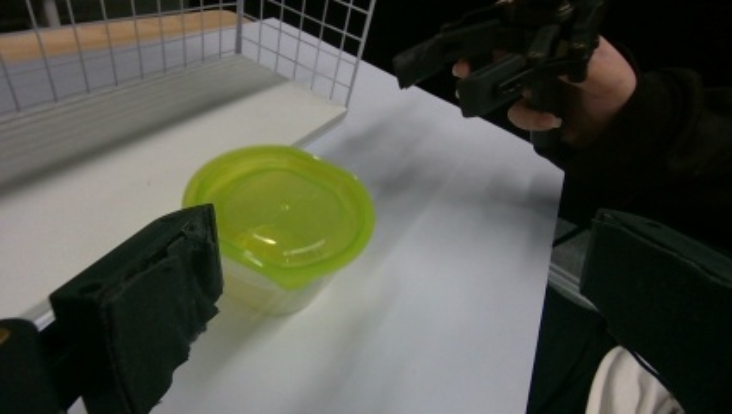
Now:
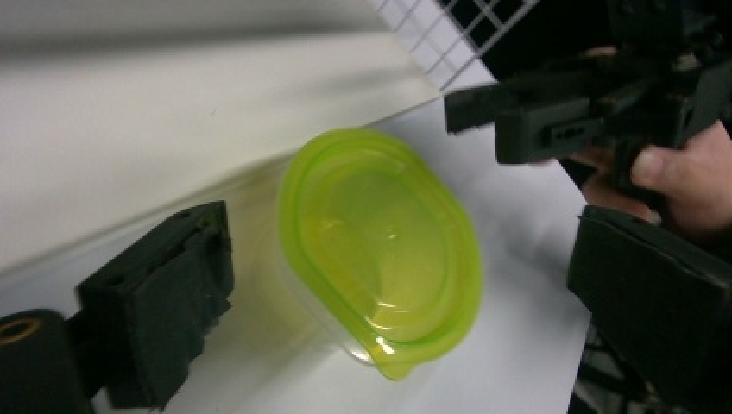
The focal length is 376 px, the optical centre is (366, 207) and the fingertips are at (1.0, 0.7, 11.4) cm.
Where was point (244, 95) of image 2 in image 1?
[173, 164]
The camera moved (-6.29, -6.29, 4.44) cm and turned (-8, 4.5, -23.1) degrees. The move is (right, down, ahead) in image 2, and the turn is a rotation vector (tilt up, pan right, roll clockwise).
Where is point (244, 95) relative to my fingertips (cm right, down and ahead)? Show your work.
In image 1: (173, 164)
Lens distortion: small
Corrected for the turn = (173, 164) rotated by (8, -4.5, 23.1) degrees = (172, 22)
Parallax in y = 22 - 95 = -73 px
Pixels from centre = 22 - 207 = -185 px
Depth = (focal length * move down - pixels from centre * move ahead) / parallax = (376 * (-6.29) - (-185) * 4.44) / (-73) = (-2365.04 - (-821.4)) / (-73) = -1543.64 / (-73) = 21.1 cm
Right of the camera = (x - centre x) * depth / focal length = (244 - 366) * 21.1 / 376 = -6.8 cm
Down from the camera = (y - centre y) * depth / focal length = (95 - 207) * 21.1 / 376 = -6.3 cm
From the fingertips = (right, down, depth) - fingertips = (-6.8, -6.3, 21.1) - (1.0, 0.7, 11.4) = (-7.8, -7.0, 9.7) cm
Would the fingertips close on that exact spot? no
